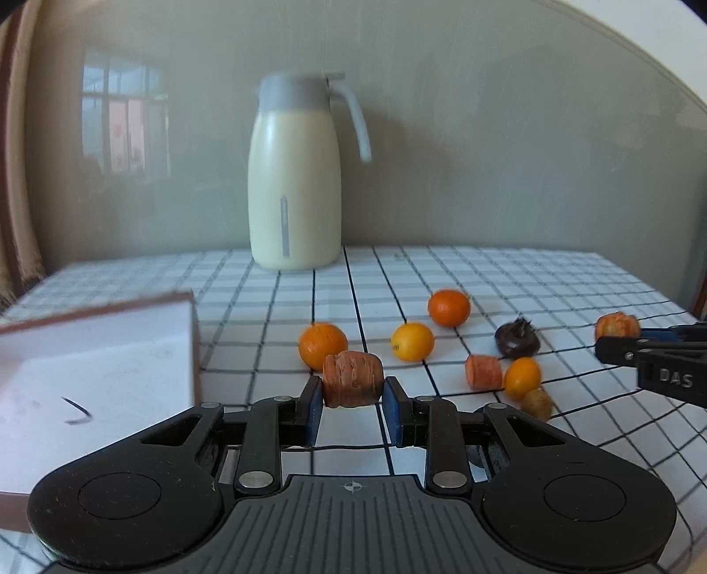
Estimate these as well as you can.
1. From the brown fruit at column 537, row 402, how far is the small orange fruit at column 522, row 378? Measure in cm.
2.6
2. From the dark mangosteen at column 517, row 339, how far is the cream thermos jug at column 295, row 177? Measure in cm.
31.8
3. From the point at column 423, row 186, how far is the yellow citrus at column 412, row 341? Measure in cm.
36.9
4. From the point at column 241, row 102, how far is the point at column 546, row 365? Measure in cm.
56.5
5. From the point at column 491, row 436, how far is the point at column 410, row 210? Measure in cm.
52.1
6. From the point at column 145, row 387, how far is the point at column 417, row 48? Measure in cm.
61.0
